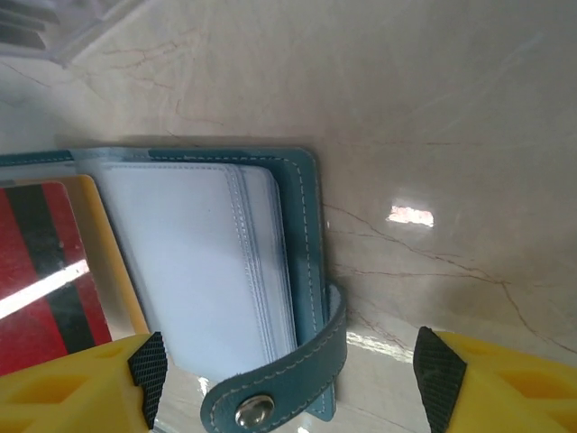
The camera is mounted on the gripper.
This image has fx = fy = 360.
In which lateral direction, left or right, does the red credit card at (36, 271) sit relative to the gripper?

left

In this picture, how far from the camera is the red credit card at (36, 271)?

roughly 12.4 cm

